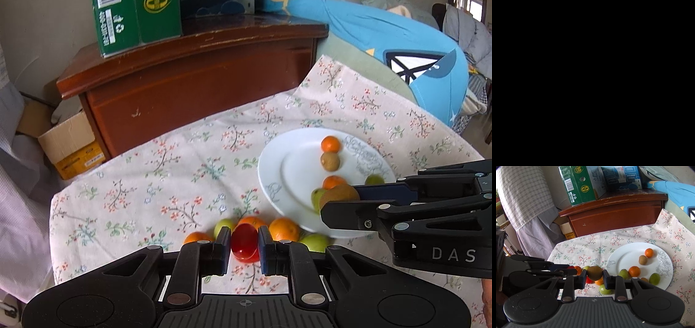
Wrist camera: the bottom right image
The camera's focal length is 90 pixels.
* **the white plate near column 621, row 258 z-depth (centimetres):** 28.7
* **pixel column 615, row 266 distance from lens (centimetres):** 26.8
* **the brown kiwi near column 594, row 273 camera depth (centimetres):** 13.5
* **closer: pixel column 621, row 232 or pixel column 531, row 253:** pixel column 621, row 232
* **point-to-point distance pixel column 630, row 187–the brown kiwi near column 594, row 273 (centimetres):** 54.3
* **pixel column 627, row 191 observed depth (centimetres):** 39.2
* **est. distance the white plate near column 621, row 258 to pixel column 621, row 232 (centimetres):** 15.8
